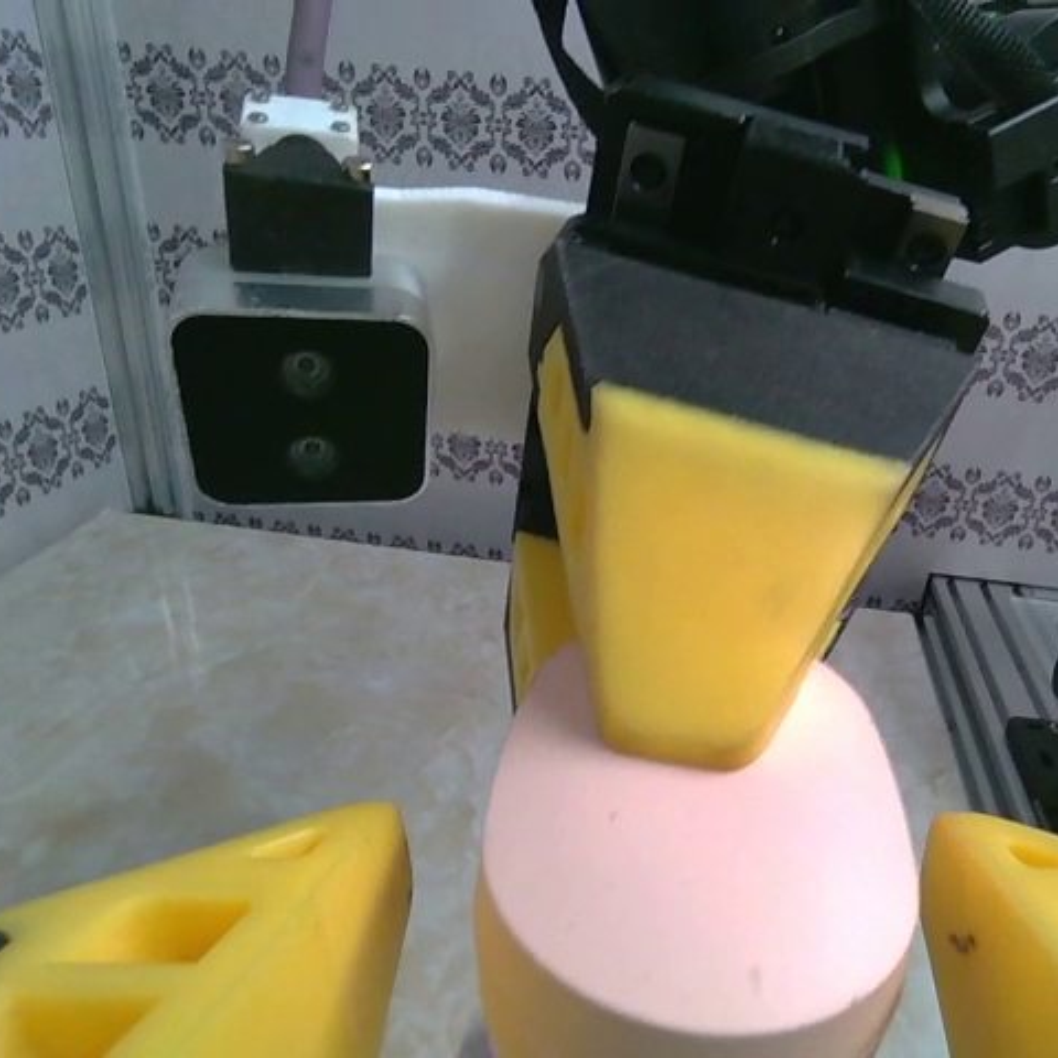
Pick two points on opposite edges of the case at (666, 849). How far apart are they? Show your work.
Actual size: about 3.7 cm
Edges: (483, 849), (911, 849)
Apparent size = 911 - 483 = 428 px
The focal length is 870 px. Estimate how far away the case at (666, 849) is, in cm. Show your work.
Depth = focal length * actual size / apparent size = 870 * 3.7 / 428 = 7.5 cm
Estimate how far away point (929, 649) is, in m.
0.695
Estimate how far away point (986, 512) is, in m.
0.748
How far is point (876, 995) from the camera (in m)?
0.065
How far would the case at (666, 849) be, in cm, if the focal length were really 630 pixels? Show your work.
Depth = focal length * actual size / apparent size = 630 * 3.7 / 428 = 5.4 cm
